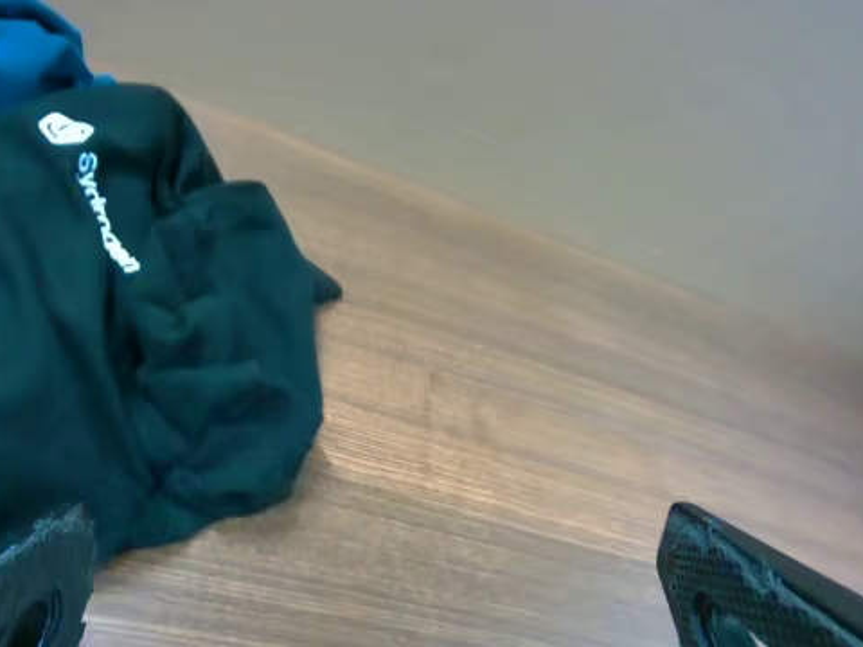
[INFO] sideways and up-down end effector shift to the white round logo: left by 15.2 cm, then up by 3.4 cm
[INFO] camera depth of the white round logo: 27.6 cm
